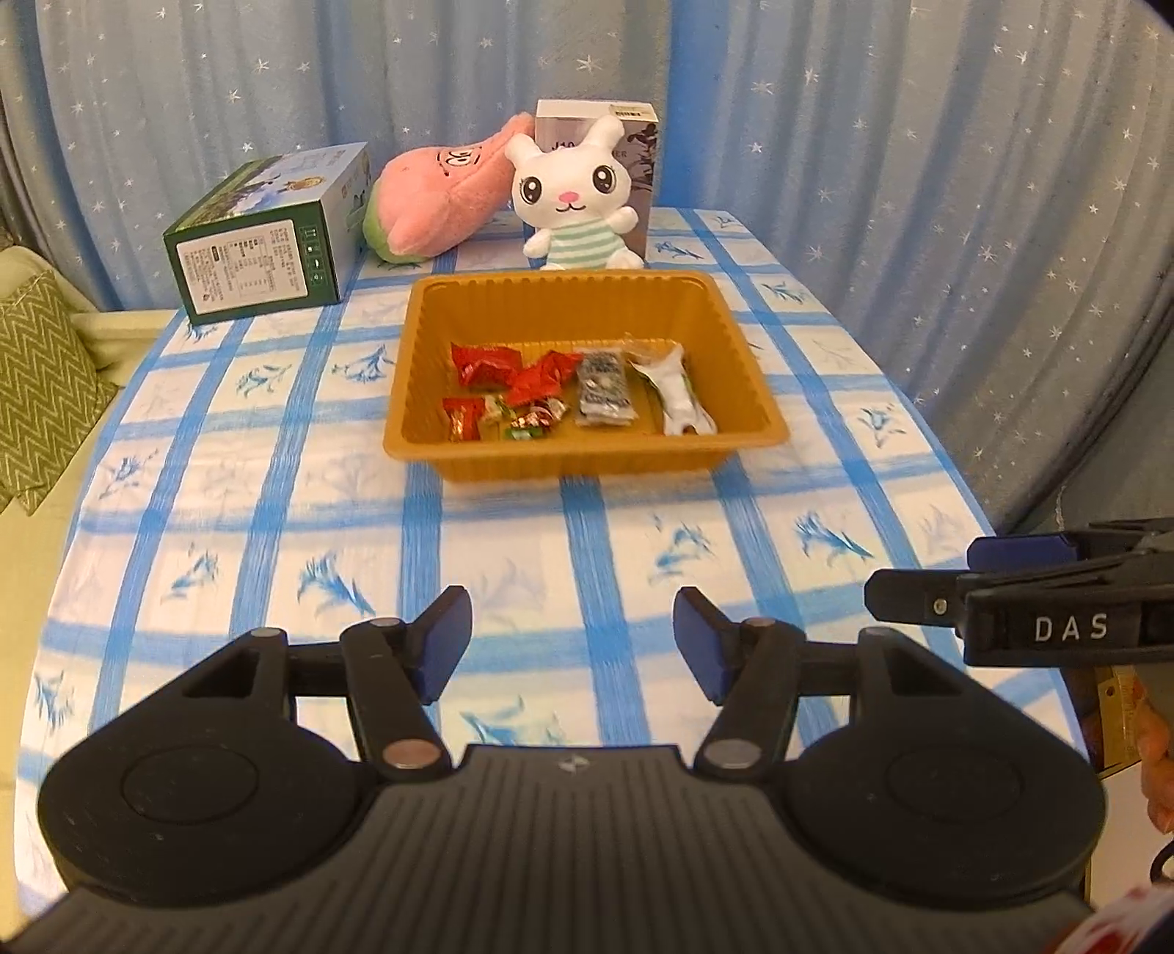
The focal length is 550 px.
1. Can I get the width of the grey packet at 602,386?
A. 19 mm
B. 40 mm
B.
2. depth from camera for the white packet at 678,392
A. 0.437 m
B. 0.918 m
A.
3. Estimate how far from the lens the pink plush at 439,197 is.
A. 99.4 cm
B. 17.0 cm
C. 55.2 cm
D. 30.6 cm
C.
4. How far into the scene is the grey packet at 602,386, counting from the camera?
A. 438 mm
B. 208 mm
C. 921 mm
A.
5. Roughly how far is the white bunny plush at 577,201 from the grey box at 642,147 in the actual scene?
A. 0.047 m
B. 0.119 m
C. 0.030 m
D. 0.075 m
B.
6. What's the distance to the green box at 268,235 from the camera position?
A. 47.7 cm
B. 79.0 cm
A.
